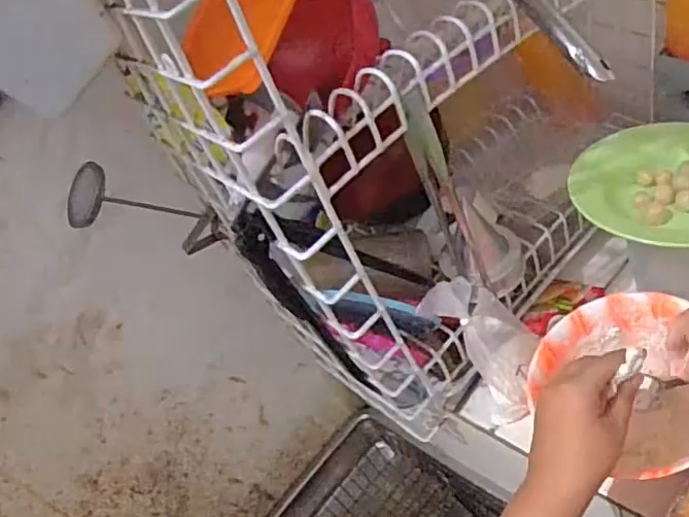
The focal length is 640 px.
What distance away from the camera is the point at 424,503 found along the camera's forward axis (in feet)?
2.688

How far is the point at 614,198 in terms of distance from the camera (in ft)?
1.708

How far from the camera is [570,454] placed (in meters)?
0.379

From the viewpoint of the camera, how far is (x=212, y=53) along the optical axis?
52.7 cm

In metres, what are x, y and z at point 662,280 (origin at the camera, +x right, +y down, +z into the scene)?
(0.313, 0.016, 0.574)

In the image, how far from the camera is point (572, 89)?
2.569 feet

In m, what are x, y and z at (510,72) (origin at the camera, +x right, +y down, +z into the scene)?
(0.211, -0.264, 0.841)

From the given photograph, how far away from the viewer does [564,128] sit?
0.751 meters

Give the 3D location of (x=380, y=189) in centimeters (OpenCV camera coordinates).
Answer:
(3.8, -7.6, 71.6)

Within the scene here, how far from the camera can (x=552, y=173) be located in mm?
670

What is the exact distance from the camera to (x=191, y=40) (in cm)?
53.0

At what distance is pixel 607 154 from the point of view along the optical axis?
56.2 cm
